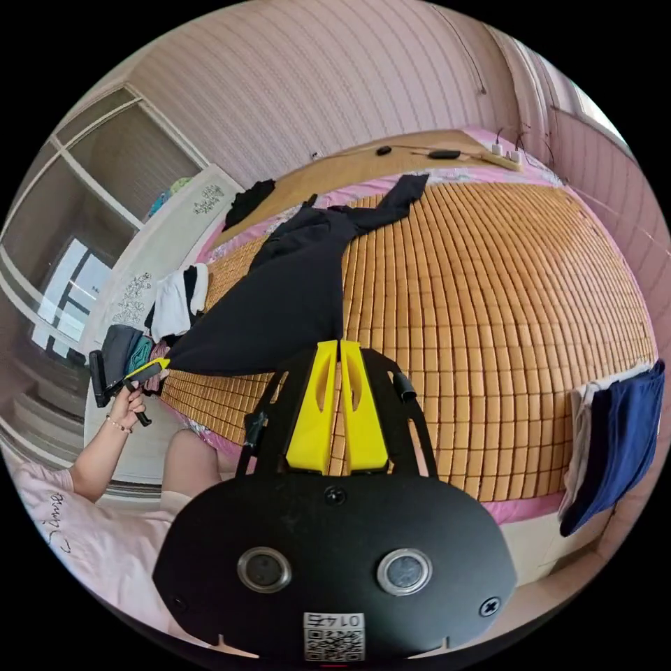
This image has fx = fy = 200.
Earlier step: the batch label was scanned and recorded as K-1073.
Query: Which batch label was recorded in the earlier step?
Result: The recorded batch label was K-1073.
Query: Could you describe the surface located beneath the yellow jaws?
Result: It is a tan mat made up of many small rectangular tiles.
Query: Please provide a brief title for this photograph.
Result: Handling a garment with grippers
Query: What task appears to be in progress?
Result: Folding clothes
Query: Which of these is closer to the viewer: the spot at pixel <499, 301> or the spot at pixel <233, 391>?
Result: the spot at pixel <499, 301>
